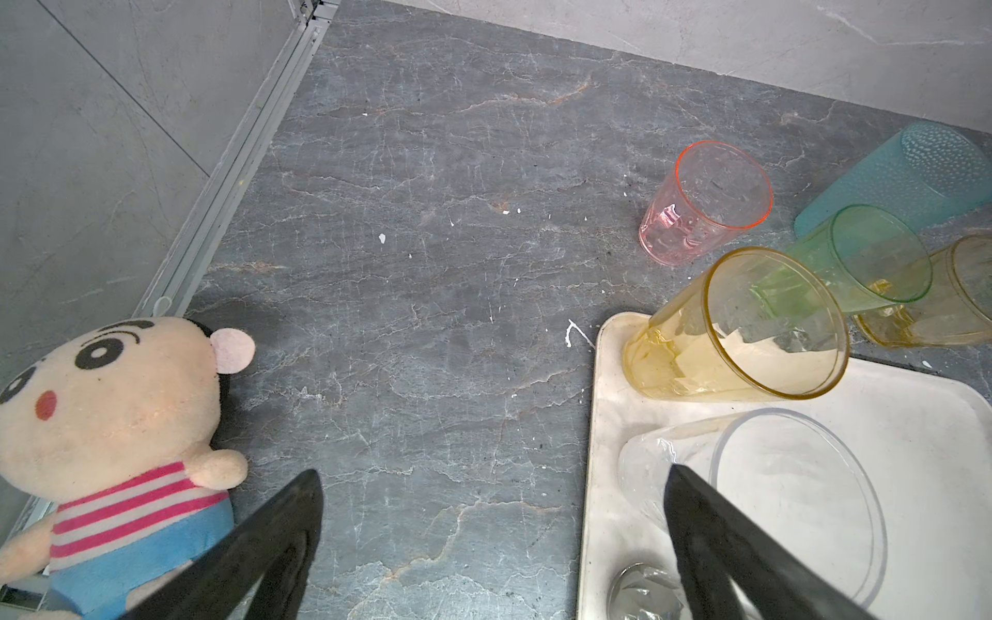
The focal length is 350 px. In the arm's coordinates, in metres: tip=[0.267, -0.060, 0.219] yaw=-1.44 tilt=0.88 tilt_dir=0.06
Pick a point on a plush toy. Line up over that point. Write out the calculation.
Plush toy: pixel (111, 412)
Spot straight below the gripper: (473, 469)
Gap right in the picture ≈ -0.215 m
Gap up in the picture ≈ 0.031 m
Picture right, in the arm's axes = (cos(yaw), sin(yaw)) = (cos(-1.44), sin(-1.44)) = (0.130, -0.991)
Picture up, in the arm's axes = (-sin(yaw), cos(yaw)) = (0.991, 0.130)
Move = gap right × picture right + gap up × picture up = -0.215 × (0.130, -0.991) + 0.031 × (0.991, 0.130) = (0.003, 0.217) m
Goal = tip + move = (0.267, -0.060) + (0.003, 0.217) = (0.270, 0.157) m
Length of the move = √(0.003² + 0.217²) = 0.217 m
Already lined up (within 0.02 m)? 0.217 ≥ 0.02, so no
